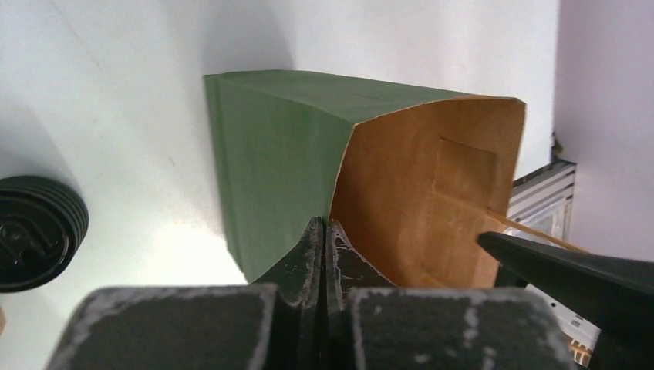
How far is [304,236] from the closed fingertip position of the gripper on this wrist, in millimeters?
32

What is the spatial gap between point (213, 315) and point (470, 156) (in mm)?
222

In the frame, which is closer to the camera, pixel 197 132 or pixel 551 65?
pixel 197 132

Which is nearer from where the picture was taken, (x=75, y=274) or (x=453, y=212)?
(x=453, y=212)

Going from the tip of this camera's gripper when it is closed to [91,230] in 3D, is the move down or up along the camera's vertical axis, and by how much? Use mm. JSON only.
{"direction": "down", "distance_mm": 30}

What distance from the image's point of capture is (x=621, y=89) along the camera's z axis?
556 millimetres

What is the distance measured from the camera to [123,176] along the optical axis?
0.352 meters

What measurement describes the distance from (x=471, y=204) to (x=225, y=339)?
9.17 inches

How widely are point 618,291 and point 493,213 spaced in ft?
0.313

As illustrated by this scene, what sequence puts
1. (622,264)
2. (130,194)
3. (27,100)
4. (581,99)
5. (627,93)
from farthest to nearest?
(581,99) > (627,93) > (130,194) > (27,100) > (622,264)

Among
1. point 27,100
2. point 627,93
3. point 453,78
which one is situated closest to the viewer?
point 27,100

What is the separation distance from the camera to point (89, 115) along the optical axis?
0.324 metres

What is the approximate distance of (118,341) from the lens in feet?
0.100

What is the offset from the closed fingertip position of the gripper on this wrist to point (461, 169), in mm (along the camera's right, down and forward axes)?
(95, -29, 83)

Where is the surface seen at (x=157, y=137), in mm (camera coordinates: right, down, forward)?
(-184, -53, 355)

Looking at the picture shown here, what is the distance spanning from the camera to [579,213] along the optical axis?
70.8 centimetres

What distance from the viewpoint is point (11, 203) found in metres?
0.265

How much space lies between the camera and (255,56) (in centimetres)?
37.0

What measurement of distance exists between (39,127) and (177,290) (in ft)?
1.263

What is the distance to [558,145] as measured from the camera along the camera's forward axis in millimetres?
689

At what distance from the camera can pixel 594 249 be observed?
708 mm

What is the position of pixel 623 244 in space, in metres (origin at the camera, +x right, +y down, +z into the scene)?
(0.583, 0.115, 0.649)

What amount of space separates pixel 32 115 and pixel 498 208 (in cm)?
40.9

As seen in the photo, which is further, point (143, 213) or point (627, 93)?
point (627, 93)

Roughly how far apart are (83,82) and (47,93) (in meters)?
0.032

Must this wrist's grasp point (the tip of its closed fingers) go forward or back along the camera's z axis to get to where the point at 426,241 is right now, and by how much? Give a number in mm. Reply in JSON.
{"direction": "forward", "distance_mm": 121}

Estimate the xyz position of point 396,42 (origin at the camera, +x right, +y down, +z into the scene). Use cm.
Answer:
(8.9, -18.9, 43.4)
